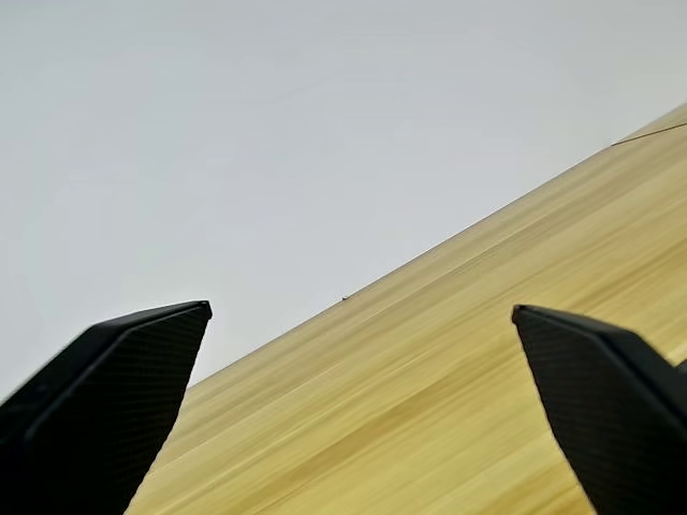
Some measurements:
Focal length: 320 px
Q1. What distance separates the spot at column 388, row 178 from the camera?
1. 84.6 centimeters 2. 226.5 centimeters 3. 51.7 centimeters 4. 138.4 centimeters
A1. 1

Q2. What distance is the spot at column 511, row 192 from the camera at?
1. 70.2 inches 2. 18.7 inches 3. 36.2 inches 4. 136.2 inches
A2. 3

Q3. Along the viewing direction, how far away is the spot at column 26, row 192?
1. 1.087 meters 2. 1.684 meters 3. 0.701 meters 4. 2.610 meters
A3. 3

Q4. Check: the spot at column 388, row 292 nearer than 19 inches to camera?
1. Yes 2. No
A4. 2

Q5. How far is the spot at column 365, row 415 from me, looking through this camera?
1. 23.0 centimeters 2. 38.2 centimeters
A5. 2

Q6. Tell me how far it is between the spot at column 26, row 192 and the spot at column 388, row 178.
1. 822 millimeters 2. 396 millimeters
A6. 1

